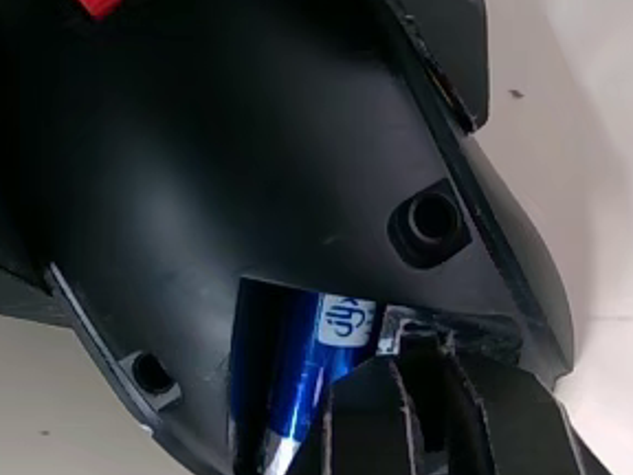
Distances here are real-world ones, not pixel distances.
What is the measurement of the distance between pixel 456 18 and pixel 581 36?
0.108ft

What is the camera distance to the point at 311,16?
95mm

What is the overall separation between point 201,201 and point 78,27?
24 mm

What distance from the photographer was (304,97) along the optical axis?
0.10 m

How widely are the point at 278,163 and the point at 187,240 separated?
0.046 ft

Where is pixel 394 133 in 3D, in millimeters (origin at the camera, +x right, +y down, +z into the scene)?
(9, -11, 95)

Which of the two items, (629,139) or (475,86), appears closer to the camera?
(475,86)

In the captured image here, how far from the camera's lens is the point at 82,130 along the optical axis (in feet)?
0.33

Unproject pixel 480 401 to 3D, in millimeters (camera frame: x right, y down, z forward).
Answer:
(17, 17, 86)

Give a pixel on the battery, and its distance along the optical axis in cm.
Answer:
[304,379], 10.6 cm

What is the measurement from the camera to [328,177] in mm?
96

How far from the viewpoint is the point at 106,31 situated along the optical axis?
101mm

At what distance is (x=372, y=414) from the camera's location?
0.09 metres

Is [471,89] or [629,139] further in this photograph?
[629,139]

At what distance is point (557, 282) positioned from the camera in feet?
0.36

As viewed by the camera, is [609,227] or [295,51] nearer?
[295,51]

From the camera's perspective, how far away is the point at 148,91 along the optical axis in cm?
10.0

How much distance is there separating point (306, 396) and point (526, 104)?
48 mm
